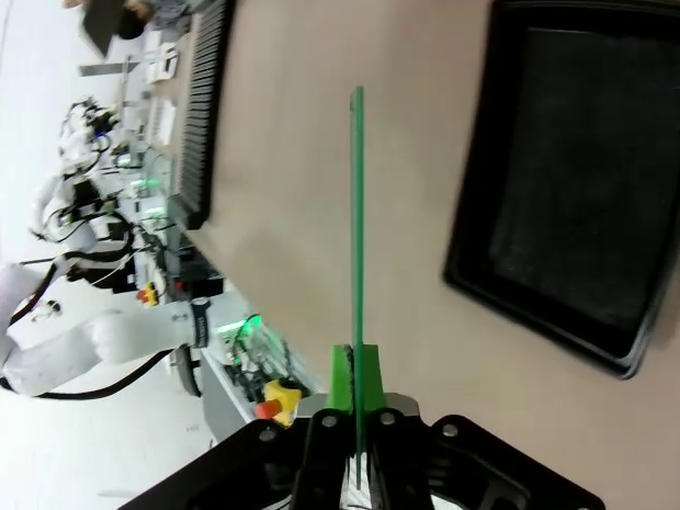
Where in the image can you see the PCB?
[358,241]

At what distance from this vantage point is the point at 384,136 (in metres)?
0.33

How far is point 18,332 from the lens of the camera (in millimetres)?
3676

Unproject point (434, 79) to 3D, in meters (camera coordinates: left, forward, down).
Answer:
(-0.072, 0.276, -0.134)

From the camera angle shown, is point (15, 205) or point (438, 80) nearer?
point (438, 80)

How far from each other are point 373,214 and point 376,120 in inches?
3.33

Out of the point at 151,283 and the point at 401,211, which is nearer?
the point at 401,211

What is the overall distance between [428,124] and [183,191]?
65.7 cm

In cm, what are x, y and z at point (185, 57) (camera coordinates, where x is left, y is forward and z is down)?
(70.4, 155.2, -90.3)

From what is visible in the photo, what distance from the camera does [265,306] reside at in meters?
0.55

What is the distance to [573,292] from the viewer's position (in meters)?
0.20

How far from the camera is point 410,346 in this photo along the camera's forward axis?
1.047 feet

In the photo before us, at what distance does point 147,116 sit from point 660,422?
266.6 cm

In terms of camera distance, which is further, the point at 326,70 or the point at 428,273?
the point at 326,70

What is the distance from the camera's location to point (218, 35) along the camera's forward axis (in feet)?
2.01

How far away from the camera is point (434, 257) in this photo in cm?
29.3

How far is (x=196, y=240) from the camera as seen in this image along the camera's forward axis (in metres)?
0.82

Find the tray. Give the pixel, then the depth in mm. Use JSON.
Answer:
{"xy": [582, 176], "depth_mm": 187}

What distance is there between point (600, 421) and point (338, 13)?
1.410 ft
